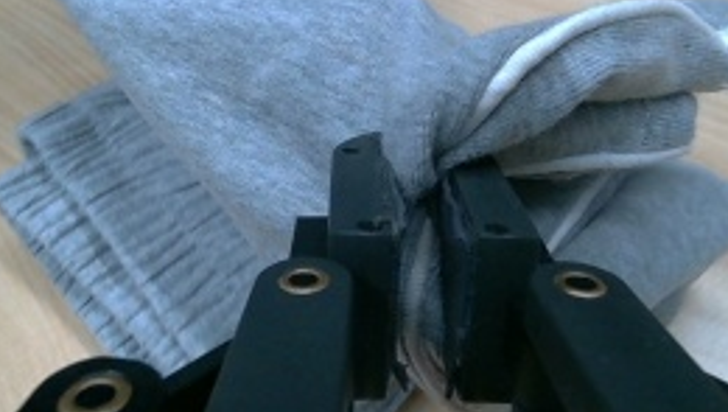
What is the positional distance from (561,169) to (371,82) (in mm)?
38

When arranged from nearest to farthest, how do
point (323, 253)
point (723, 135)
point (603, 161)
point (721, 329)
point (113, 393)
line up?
point (113, 393) → point (323, 253) → point (603, 161) → point (721, 329) → point (723, 135)

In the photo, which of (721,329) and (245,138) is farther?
(721,329)

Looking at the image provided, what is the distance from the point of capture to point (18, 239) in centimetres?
22.2

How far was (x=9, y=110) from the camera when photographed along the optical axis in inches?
10.31

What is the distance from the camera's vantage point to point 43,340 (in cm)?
19.7

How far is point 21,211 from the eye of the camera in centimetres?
20.4

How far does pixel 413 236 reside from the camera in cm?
9.7

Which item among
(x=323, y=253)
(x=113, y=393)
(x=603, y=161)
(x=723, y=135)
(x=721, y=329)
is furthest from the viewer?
(x=723, y=135)

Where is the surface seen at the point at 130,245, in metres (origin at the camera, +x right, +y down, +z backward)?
(-0.073, 0.012, -0.191)

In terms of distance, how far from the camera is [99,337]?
0.617 ft

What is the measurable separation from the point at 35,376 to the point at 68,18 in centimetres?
18.3

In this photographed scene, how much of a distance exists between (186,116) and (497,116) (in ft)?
0.191

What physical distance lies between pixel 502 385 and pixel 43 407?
0.055 m

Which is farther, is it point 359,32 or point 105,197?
point 105,197

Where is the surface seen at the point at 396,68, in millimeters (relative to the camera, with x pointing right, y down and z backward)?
(6, -26, -113)

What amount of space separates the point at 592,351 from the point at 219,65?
85 millimetres

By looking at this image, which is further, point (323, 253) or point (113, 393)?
point (323, 253)

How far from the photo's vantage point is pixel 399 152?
9.8 cm

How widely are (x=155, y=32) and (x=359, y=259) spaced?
7.1 cm

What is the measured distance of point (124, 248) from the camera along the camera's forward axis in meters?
0.191

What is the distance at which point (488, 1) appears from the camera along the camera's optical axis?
0.250 metres

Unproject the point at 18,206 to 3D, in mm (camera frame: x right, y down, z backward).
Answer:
(-117, 0, -204)
